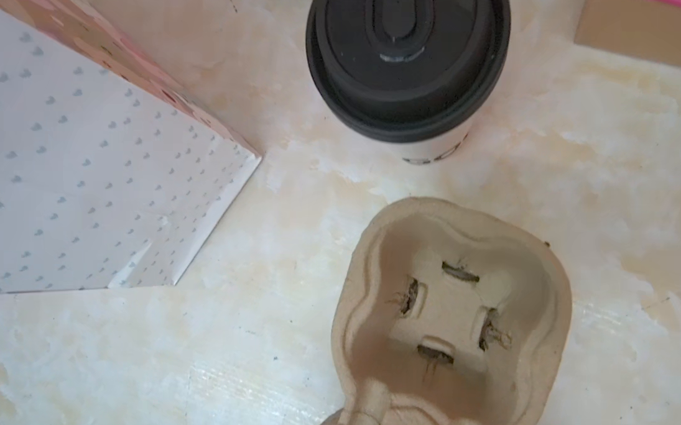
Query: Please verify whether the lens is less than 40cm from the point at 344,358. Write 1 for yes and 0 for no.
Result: 1
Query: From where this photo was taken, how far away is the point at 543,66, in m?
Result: about 0.272m
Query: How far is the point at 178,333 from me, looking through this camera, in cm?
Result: about 31.8cm
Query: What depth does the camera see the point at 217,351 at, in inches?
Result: about 12.1in
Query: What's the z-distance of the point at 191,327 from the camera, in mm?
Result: about 316mm
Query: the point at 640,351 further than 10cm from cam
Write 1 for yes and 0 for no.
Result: 1
